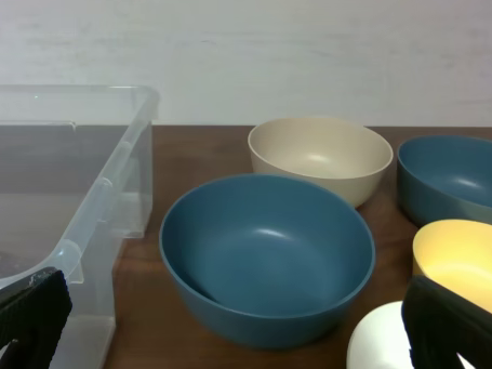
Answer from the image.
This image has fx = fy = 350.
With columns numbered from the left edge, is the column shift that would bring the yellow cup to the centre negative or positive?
negative
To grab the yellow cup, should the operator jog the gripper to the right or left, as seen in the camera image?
right
